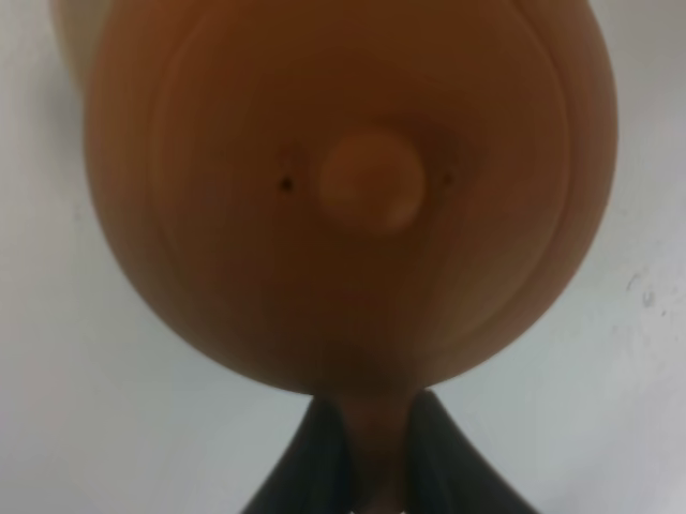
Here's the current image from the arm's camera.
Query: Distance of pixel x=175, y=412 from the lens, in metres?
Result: 0.187
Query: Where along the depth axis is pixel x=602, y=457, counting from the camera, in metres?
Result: 0.236
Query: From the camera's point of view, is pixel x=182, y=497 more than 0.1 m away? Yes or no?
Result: Yes
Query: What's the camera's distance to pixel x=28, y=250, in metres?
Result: 0.153
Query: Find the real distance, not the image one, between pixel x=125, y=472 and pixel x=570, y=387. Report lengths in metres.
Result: 0.144
